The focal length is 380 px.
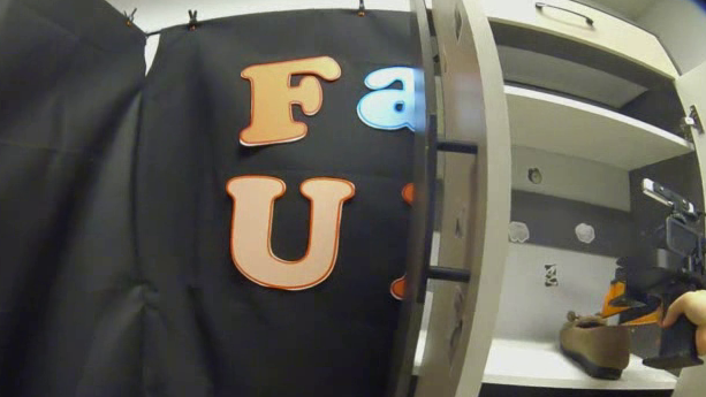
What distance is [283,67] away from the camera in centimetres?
113.4

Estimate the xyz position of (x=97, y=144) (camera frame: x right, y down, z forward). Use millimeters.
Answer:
(-726, -234, 900)

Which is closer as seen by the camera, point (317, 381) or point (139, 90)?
point (317, 381)

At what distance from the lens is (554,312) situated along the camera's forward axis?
74.6cm

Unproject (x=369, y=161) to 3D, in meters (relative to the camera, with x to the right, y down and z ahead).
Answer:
(0.046, -0.115, 1.005)

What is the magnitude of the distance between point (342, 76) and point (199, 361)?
1.11m

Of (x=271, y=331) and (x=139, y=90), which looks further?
(x=139, y=90)

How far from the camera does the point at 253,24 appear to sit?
123.1cm

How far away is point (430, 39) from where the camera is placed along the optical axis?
0.57 metres

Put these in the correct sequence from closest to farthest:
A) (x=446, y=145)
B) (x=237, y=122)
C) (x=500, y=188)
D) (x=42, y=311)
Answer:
(x=500, y=188) < (x=446, y=145) < (x=42, y=311) < (x=237, y=122)

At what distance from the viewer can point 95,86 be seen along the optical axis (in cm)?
90.0

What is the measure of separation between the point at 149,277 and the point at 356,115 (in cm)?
84.5

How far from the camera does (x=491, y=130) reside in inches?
9.64

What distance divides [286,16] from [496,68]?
122.8cm

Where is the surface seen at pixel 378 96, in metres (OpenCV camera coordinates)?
(0.084, -0.343, 1.047)

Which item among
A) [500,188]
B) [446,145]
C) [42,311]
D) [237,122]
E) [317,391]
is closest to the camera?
[500,188]

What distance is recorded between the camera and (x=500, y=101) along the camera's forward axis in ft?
0.82

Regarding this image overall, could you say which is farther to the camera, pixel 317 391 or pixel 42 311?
pixel 317 391

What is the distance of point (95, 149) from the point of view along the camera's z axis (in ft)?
2.92

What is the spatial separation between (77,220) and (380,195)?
32.38 inches

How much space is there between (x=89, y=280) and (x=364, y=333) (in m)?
0.79

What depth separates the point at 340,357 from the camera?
91.7cm

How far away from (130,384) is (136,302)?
12.13 inches
